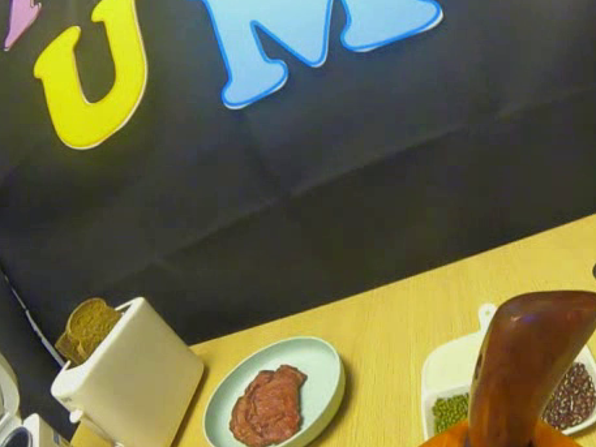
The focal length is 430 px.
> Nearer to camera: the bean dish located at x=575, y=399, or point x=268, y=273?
The bean dish located at x=575, y=399
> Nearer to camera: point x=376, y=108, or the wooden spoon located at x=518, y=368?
The wooden spoon located at x=518, y=368
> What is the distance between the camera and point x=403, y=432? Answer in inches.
13.1 in
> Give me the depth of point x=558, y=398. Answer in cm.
25.5 cm
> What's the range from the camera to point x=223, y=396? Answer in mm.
524 mm
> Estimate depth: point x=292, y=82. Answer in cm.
59.7 cm
